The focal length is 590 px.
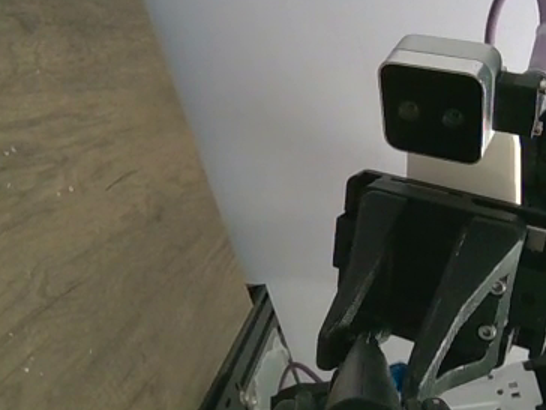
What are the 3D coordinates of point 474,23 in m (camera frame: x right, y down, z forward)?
(0.258, -0.233, 0.728)

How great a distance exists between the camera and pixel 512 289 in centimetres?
24.5

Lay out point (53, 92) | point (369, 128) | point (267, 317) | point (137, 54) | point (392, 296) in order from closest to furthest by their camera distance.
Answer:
point (392, 296) < point (53, 92) < point (137, 54) < point (369, 128) < point (267, 317)

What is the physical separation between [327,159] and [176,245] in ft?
0.850

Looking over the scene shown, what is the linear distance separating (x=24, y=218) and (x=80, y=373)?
126mm

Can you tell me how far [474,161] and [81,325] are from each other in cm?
37.1

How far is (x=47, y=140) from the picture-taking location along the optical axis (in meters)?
0.513

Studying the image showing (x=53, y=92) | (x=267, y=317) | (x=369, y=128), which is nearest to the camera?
(x=53, y=92)

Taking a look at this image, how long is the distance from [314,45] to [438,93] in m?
0.586

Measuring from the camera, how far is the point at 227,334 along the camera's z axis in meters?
0.748

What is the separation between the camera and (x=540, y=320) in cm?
23.9

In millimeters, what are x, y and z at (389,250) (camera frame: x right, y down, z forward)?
(46, 18, 227)

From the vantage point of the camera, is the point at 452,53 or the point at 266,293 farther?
the point at 266,293

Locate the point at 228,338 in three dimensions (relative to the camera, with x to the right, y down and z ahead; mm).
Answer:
(-53, 167, 744)

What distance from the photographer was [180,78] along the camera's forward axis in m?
0.823

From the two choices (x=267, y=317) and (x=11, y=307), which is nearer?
(x=11, y=307)

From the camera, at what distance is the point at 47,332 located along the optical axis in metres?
0.456

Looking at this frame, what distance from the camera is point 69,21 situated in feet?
1.922

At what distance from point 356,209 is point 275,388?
63.7cm

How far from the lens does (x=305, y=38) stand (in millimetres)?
777

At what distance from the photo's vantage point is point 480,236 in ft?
0.708

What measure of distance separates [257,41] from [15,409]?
1.765ft

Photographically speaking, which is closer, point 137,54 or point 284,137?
point 137,54
